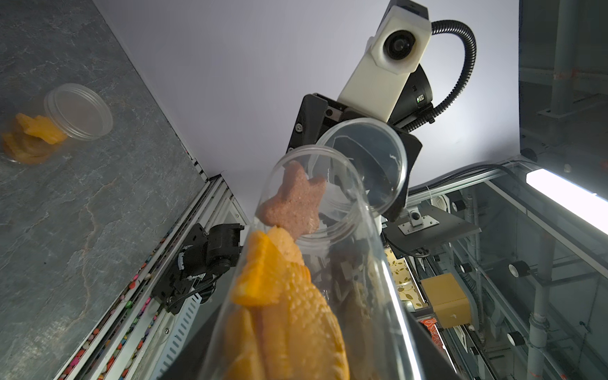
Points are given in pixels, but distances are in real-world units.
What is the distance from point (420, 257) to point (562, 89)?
199.2 centimetres

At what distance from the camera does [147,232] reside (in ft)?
1.511

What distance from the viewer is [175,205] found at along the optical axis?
1.809 feet

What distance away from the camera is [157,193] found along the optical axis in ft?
1.674

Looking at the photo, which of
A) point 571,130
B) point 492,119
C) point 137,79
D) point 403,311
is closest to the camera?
point 403,311

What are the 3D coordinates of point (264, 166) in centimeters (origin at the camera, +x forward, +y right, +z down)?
(75.2, -12.5, -7.2)

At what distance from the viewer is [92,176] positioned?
38.8 cm

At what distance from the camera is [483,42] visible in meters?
0.584

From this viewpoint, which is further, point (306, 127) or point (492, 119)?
point (492, 119)

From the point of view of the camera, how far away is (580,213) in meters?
0.508

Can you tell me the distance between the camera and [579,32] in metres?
1.483

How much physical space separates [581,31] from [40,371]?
2670mm

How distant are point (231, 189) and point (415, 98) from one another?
0.671 meters

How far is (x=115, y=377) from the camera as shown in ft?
1.140

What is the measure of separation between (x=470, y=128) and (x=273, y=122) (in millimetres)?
573

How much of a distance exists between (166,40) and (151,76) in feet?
0.302

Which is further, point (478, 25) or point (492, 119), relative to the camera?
point (492, 119)

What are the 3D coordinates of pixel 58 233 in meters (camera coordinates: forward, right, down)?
(0.325, -0.339, 0.056)

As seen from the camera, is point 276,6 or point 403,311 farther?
point 276,6

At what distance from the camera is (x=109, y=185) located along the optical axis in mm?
413

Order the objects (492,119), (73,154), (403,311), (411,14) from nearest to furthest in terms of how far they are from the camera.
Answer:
(403,311), (411,14), (73,154), (492,119)

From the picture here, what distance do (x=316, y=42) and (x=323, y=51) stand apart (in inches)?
1.07

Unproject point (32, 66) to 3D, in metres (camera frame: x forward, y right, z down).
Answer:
(0.349, -0.411, -0.175)
